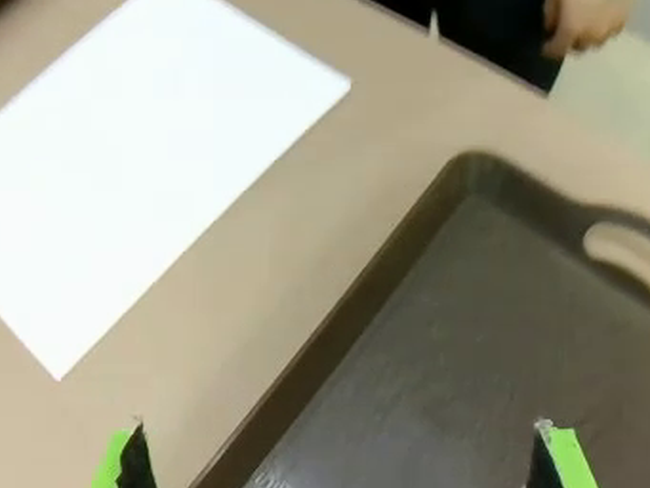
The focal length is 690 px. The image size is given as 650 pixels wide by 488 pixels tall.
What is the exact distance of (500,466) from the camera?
0.385 m

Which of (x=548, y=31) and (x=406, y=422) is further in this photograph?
(x=548, y=31)

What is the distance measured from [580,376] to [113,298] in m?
0.308

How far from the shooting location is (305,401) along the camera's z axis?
40.6cm

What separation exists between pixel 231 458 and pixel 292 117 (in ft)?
0.818

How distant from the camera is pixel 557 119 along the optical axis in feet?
1.605

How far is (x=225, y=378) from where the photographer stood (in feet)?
1.378

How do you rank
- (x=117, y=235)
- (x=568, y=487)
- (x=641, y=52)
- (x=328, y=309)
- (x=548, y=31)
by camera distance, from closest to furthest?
1. (x=568, y=487)
2. (x=328, y=309)
3. (x=117, y=235)
4. (x=548, y=31)
5. (x=641, y=52)

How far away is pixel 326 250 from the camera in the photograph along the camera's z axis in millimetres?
453

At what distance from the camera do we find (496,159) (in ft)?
1.453

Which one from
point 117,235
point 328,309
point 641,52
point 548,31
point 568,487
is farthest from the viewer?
point 641,52

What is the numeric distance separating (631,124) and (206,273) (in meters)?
1.425

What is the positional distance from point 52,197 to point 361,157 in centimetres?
22.9

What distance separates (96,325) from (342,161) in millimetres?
203

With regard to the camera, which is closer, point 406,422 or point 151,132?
point 406,422

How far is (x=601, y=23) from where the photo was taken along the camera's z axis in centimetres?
61.5

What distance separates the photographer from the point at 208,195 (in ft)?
1.560

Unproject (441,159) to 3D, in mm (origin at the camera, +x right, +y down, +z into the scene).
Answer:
(82, -60, 478)

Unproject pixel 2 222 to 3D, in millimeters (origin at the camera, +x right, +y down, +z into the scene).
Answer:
(-241, -16, 476)

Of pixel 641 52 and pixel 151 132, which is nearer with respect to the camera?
pixel 151 132

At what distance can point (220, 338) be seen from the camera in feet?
1.414

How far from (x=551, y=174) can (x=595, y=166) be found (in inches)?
1.42

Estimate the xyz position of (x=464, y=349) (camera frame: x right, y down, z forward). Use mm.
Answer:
(86, 66, 417)
